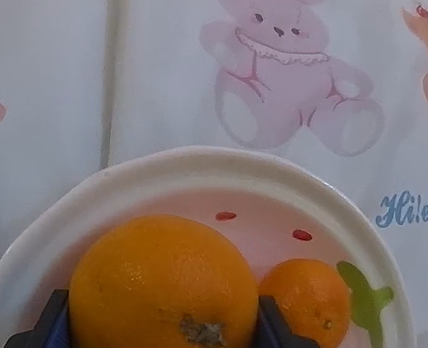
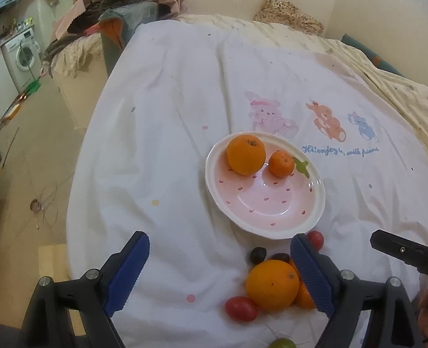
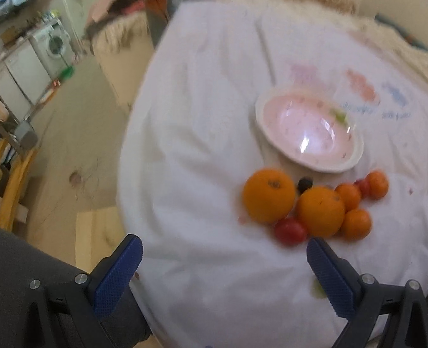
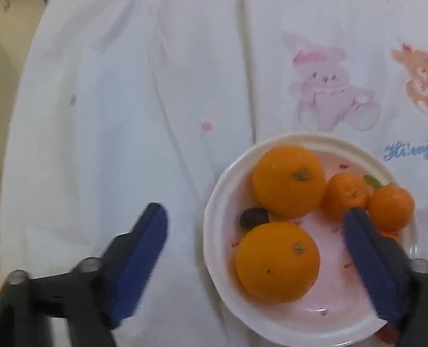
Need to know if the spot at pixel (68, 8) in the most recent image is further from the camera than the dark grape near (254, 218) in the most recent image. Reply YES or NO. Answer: YES
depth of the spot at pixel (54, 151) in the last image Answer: 9.3 inches from the camera.
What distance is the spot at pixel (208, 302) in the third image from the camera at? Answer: Depth: 6.7 inches.
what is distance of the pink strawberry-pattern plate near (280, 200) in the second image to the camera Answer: Approximately 11.3 inches.
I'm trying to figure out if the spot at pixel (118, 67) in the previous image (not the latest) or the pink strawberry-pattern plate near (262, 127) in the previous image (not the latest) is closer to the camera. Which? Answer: The pink strawberry-pattern plate near (262, 127) in the previous image (not the latest), it seems.
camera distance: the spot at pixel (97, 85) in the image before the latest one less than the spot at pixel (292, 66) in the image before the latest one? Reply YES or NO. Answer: NO
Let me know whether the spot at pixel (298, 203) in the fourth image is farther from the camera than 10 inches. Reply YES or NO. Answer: NO
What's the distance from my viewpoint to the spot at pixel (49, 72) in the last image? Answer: I'd estimate 10.3 inches.
